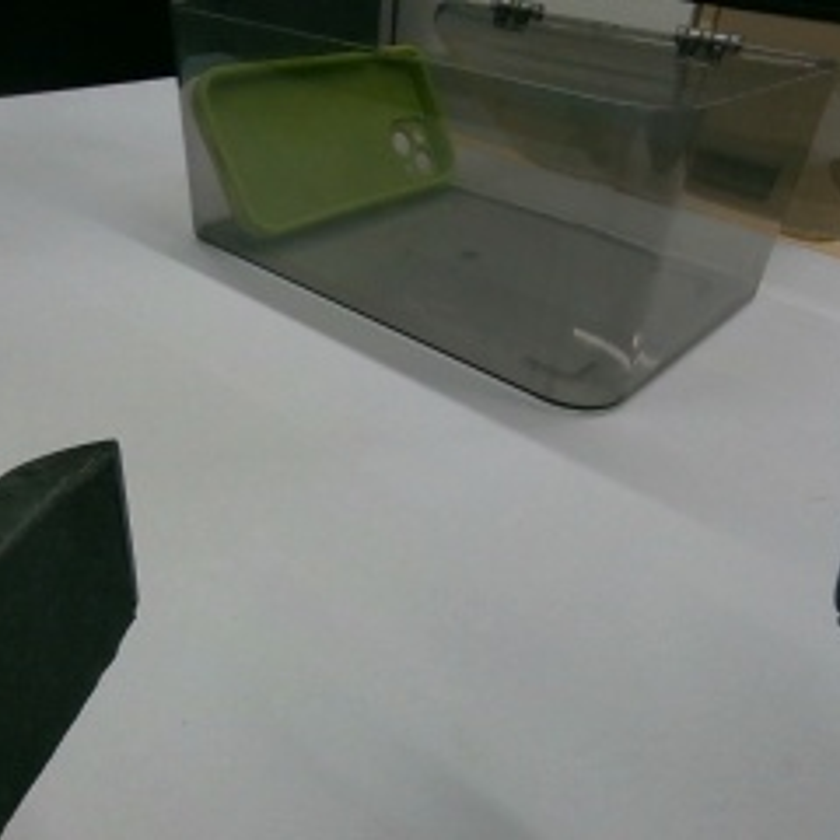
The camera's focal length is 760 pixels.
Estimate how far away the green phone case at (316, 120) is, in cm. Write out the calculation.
Actual size ≈ 5.6 cm
Opposite edges: (297, 57), (346, 214)
Apparent size = √((346 − 297)² + (214 − 57)²) = 164 px
Depth = focal length × actual size ÷ apparent size = 760 × 5.6 ÷ 164 = 26.0 cm
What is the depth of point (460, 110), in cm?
23.0
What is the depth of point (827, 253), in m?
0.415
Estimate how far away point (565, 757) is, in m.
0.152
